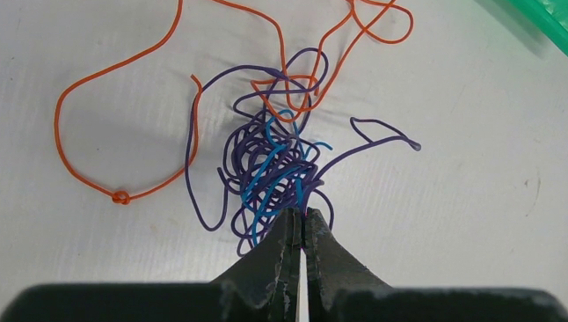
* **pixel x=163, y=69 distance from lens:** 213 mm
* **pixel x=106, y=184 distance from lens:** 213 mm
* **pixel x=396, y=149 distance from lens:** 266 mm
